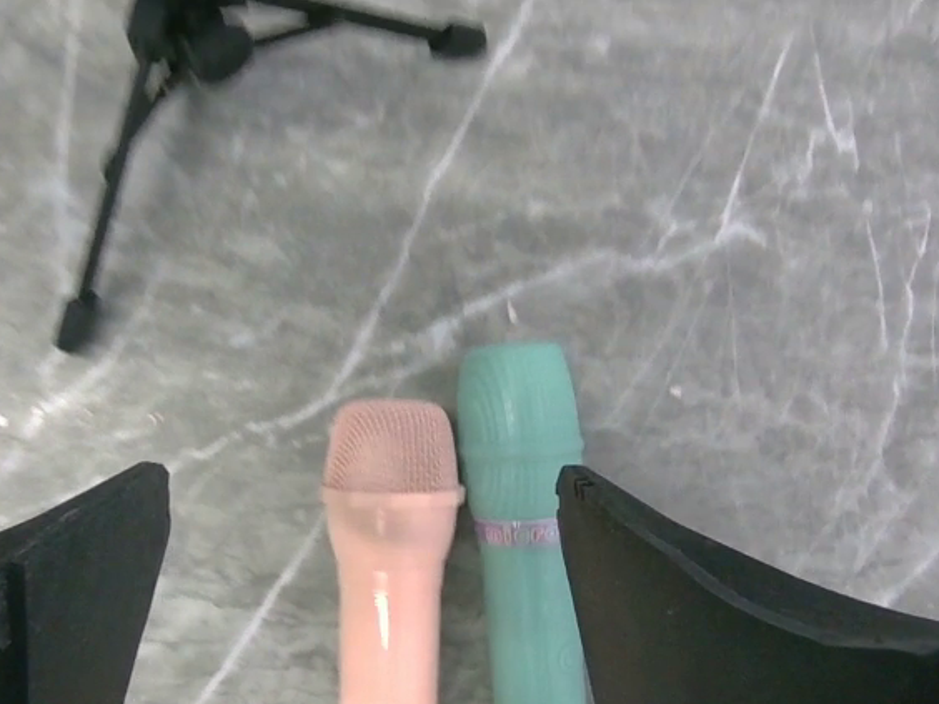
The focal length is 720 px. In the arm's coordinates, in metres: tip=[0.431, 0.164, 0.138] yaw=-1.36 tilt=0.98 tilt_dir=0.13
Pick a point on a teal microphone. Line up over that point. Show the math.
Teal microphone: pixel (518, 421)
Spot straight below the gripper: (336, 474)
Offset right in the picture: about 0.061 m
Offset up in the picture: about 0.018 m
Picture right, in the arm's axes = (cos(yaw), sin(yaw)) = (cos(-1.36), sin(-1.36)) = (0.209, -0.978)
Picture up, in the arm's axes = (-sin(yaw), cos(yaw)) = (0.978, 0.209)
Move = offset right * picture right + offset up * picture up = 0.061 * (0.209, -0.978) + 0.018 * (0.978, 0.209) = (0.030, -0.056) m
Goal = tip + move = (0.431, 0.164) + (0.030, -0.056) = (0.461, 0.108) m
Distance to move = sqrt(0.030^2 + (-0.056)^2) = 0.064 m
Already lined up (within 0.02 m)? 0.064 >= 0.02, so no
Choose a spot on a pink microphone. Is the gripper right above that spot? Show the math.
Pink microphone: pixel (392, 491)
Spot straight below the gripper: (336, 474)
Offset right in the picture: about 0.017 m
Offset up in the picture: about -0.005 m
Picture right, in the arm's axes = (cos(yaw), sin(yaw)) = (cos(-1.36), sin(-1.36)) = (0.209, -0.978)
Picture up, in the arm's axes = (-sin(yaw), cos(yaw)) = (0.978, 0.209)
Move = offset right * picture right + offset up * picture up = 0.017 * (0.209, -0.978) + (-0.005) * (0.978, 0.209) = (-0.001, -0.018) m
Goal = tip + move = (0.431, 0.164) + (-0.001, -0.018) = (0.430, 0.146) m
Distance to move = sqrt((-0.001)^2 + (-0.018)^2) = 0.018 m
Lined up (within 0.02 m)? 0.018 < 0.02, so yes
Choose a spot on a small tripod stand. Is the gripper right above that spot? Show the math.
Small tripod stand: pixel (190, 44)
Spot straight below the gripper: (336, 474)
Offset right in the picture: about -0.048 m
Offset up in the picture: about 0.131 m
Picture right, in the arm's axes = (cos(yaw), sin(yaw)) = (cos(-1.36), sin(-1.36)) = (0.209, -0.978)
Picture up, in the arm's axes = (-sin(yaw), cos(yaw)) = (0.978, 0.209)
Move = offset right * picture right + offset up * picture up = -0.048 * (0.209, -0.978) + 0.131 * (0.978, 0.209) = (0.118, 0.074) m
Goal = tip + move = (0.431, 0.164) + (0.118, 0.074) = (0.549, 0.238) m
Distance to move = sqrt(0.118^2 + 0.074^2) = 0.139 m
Lined up (within 0.02 m)? 0.139 >= 0.02, so no
